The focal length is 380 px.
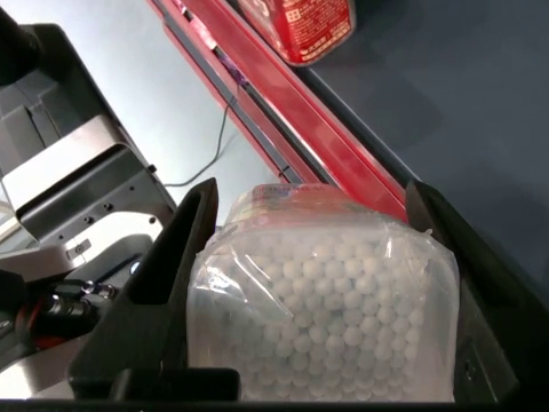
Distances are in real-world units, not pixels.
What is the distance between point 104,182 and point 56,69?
0.572 ft

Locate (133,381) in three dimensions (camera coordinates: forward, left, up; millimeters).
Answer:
(64, 24, -30)

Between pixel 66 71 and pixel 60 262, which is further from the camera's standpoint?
pixel 66 71

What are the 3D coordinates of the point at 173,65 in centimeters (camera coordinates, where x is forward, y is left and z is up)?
(151.8, 41.0, 56.8)

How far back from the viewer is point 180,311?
0.270 feet

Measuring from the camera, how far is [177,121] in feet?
4.739

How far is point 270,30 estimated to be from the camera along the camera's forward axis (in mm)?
237

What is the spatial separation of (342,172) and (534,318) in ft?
0.519

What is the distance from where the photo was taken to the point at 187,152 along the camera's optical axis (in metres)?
1.400

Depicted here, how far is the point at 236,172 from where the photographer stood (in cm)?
132.0

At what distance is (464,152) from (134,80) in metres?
1.597

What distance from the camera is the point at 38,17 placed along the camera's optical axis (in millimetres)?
1830

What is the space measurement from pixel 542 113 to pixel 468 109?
3.7 cm

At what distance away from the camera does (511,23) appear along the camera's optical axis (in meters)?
0.217

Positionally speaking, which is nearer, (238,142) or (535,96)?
(535,96)

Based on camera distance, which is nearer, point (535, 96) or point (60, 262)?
point (535, 96)

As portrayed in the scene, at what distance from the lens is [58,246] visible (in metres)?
0.413
